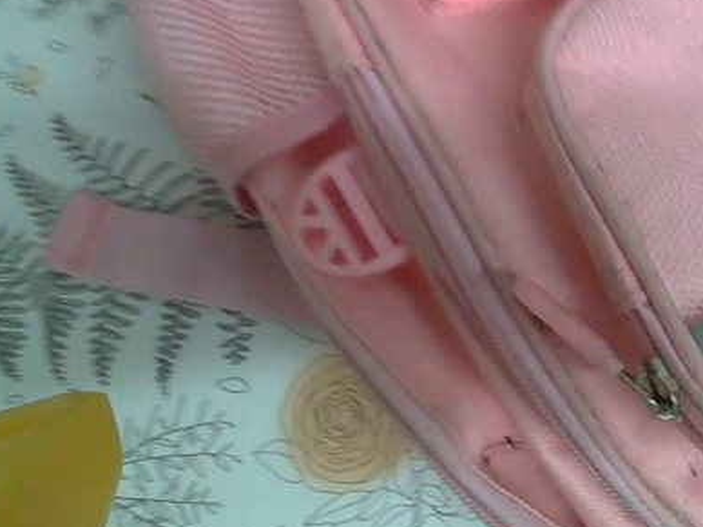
The side-to-side move that centers the gripper on the loose pink strap is three inches left.
Looking down the gripper's axis, the fingertips are behind the loose pink strap by five inches.
